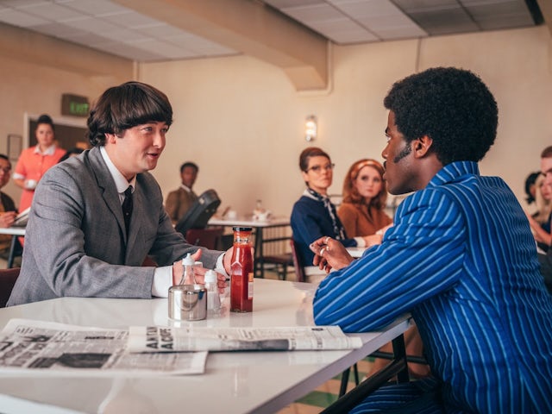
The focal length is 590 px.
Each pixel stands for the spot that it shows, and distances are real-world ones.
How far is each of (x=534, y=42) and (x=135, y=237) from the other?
6.44 metres

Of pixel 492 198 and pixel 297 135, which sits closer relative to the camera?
pixel 492 198

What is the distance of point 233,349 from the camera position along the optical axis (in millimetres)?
1058

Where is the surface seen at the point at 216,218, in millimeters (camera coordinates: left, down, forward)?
(697, 135, 6922)

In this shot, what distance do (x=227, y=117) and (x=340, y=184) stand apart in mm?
2025

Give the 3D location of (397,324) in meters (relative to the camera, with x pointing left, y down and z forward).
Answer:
(-0.27, 0.26, 1.34)

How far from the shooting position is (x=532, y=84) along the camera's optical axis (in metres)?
6.95

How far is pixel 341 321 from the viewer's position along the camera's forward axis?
1.24 m

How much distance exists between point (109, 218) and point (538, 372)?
3.96 feet

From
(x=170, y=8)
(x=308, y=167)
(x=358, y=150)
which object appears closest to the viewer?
(x=308, y=167)

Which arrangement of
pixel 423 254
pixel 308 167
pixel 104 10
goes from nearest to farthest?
1. pixel 423 254
2. pixel 308 167
3. pixel 104 10

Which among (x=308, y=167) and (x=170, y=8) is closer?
(x=308, y=167)

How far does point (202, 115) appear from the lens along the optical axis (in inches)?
354

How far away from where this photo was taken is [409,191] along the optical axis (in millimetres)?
1430

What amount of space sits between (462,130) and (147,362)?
0.83m

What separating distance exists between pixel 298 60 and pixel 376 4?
1.48m

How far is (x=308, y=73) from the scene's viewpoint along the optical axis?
7.82 meters

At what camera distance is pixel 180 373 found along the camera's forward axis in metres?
0.93

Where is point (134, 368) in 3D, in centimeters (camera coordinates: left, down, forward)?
(22, 26, 95)

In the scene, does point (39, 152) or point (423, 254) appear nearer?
point (423, 254)

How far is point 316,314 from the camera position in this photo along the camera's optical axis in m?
1.28

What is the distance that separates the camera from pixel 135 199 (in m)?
1.90

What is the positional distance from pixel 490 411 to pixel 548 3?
505cm
